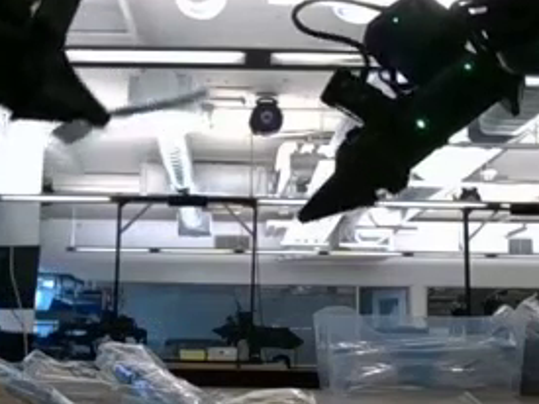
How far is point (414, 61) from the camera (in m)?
0.578
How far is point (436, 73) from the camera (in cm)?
56.0
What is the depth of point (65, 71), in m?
0.534
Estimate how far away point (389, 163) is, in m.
0.505
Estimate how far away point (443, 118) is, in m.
0.554
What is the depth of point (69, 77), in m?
0.538
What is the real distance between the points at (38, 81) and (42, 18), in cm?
7.3
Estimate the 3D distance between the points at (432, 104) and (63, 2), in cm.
31.2
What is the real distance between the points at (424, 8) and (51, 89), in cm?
34.2
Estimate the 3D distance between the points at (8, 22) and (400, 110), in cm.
33.4
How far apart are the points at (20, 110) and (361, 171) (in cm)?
29.6
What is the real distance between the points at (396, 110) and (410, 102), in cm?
1.3
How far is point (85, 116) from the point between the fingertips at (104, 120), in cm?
2.3
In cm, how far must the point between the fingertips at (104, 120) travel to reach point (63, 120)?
3.7
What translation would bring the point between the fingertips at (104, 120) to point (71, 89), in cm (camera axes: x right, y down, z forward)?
-2.2, -1.8, -3.1
